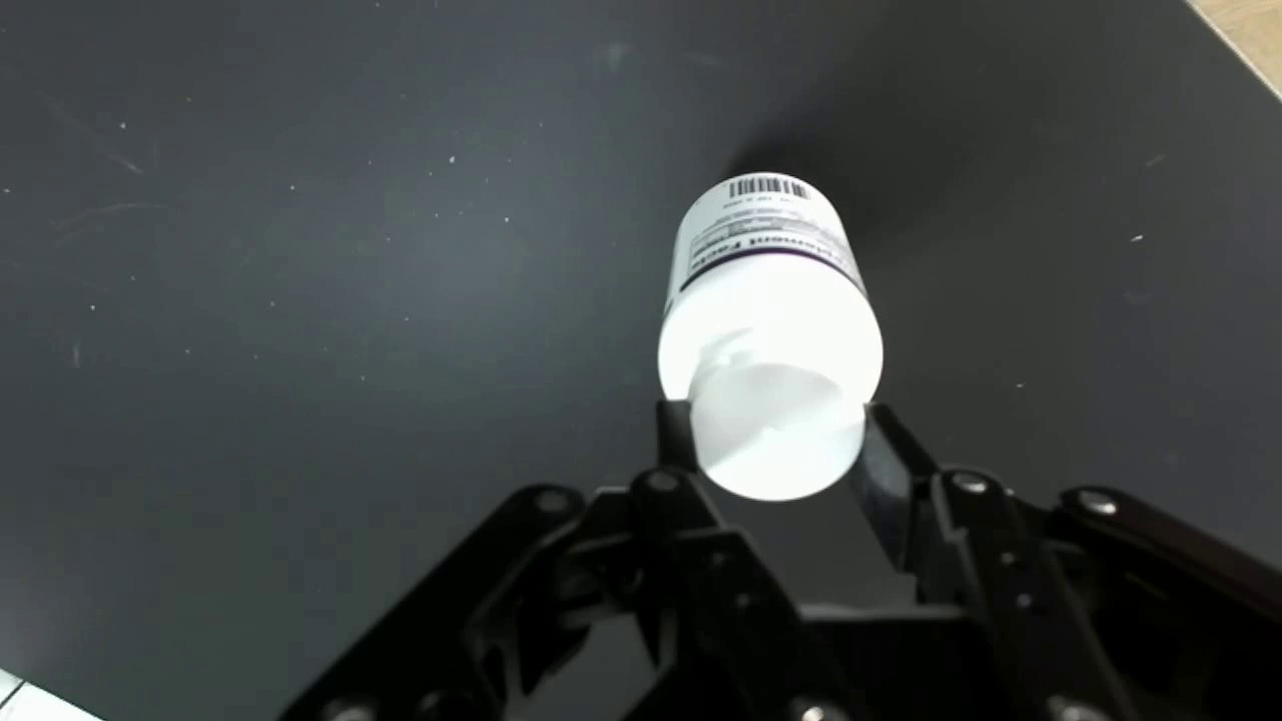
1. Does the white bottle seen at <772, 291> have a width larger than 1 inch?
Yep
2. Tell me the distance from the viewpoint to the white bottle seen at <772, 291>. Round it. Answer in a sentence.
The white bottle seen at <772, 291> sits about 6 inches away.
